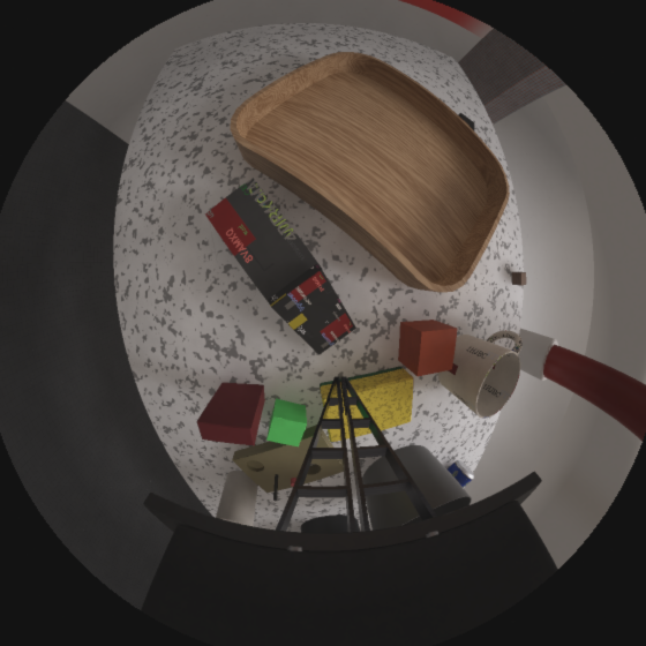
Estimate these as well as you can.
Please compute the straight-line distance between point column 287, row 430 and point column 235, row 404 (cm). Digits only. 6
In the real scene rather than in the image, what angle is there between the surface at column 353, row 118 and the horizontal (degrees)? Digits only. 0
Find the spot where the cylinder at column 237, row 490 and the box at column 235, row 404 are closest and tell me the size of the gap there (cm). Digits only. 13
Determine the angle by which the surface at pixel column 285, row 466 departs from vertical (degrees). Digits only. 90
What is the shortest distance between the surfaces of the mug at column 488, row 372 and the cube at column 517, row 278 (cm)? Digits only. 8
